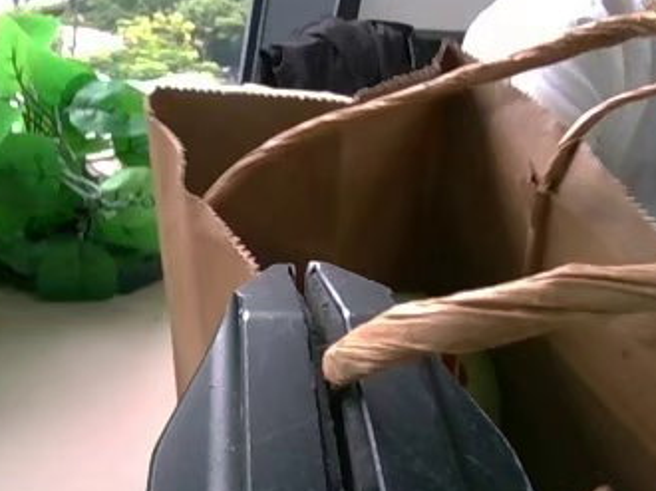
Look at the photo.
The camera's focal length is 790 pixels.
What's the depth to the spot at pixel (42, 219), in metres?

0.392m

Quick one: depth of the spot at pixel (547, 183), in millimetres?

250mm

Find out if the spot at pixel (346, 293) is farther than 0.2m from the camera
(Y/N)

N

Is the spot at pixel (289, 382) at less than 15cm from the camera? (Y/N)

Y

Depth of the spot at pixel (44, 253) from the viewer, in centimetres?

38.8cm

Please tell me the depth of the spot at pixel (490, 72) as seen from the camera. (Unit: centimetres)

21.8cm

